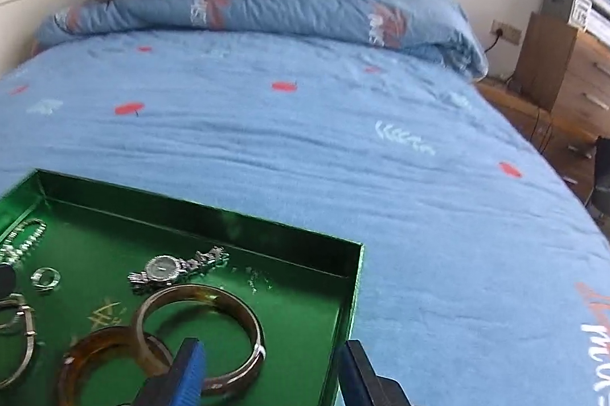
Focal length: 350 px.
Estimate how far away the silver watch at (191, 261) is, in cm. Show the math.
True size ~ 7.1 cm
Edges: (129, 281), (225, 251)
Size in the image = sqrt((225 - 129)**2 + (281 - 251)**2) = 101 px
Depth = focal length * true size / size in the image = 350 * 7.1 / 101 = 24.6 cm
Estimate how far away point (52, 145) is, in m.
0.362
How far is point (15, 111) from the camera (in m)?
0.459
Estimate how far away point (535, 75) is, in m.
1.094
